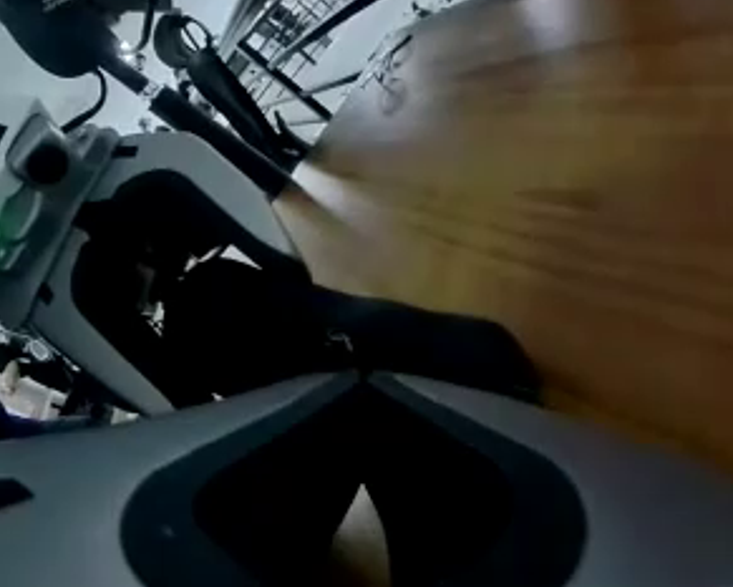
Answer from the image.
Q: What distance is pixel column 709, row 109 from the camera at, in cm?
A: 14 centimeters
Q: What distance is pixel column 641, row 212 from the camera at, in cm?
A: 16 centimeters
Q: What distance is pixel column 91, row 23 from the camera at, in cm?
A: 35 centimeters
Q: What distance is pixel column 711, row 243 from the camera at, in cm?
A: 13 centimeters
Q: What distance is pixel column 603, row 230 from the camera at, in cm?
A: 17 centimeters
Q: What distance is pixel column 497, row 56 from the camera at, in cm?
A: 29 centimeters
